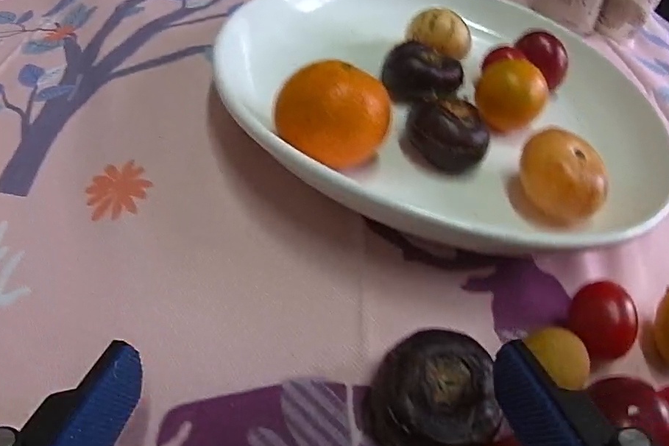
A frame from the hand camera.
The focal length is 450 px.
| closer: the orange fruit located at x=333, y=111 or the white plate located at x=349, y=18 | The orange fruit |
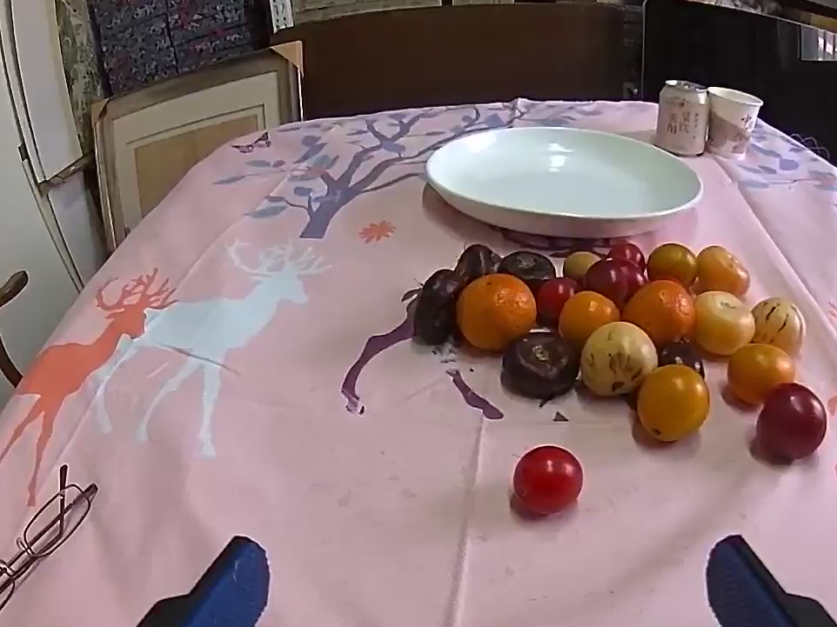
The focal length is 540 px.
| closer: the small bright red tomato located at x=549, y=474 or the paper cup located at x=733, y=109 | The small bright red tomato |
